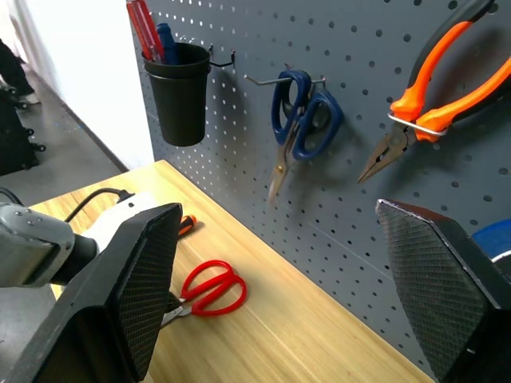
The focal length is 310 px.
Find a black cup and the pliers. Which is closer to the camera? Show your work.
Black cup: pixel (184, 109), depth ≈ 40.4 cm
Pliers: pixel (410, 128), depth ≈ 25.2 cm
Depths: 25.2 < 40.4
Closer to the camera: pliers
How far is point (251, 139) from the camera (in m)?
0.459
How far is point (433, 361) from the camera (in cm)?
7.3
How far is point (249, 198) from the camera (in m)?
0.536
